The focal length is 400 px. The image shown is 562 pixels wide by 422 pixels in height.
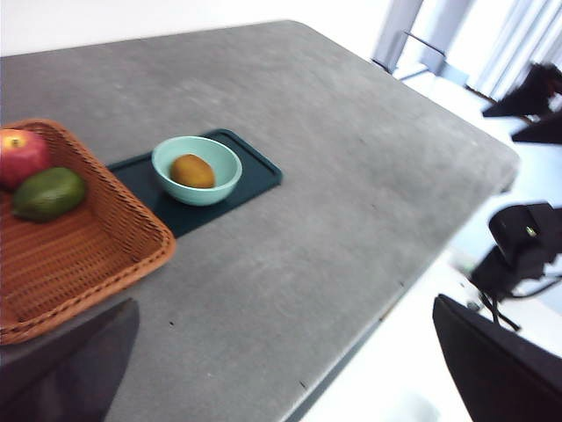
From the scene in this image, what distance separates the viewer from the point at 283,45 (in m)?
1.07

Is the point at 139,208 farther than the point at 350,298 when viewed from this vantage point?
No

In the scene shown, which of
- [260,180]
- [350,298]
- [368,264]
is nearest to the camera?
[350,298]

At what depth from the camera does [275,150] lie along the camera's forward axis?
728mm

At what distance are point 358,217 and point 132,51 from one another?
602mm

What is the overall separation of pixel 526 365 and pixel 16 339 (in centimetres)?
38.8

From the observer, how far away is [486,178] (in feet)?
2.77

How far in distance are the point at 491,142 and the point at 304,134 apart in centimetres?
49.2

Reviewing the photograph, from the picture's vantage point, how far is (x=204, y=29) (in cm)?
102.2

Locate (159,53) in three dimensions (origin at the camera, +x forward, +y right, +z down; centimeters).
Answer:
(87.5, -28.1, -34.6)

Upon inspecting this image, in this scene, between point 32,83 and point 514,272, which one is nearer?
point 514,272

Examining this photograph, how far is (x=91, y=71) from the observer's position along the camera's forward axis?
0.76m

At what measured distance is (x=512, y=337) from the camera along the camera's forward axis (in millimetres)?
94

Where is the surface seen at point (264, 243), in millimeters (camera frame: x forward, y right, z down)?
(564, -33, 45)

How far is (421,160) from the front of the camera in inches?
32.74

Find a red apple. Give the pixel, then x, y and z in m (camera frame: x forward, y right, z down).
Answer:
[21, 153], at (0.467, -0.311, -0.068)

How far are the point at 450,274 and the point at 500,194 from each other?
38.0cm

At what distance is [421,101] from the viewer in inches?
40.83
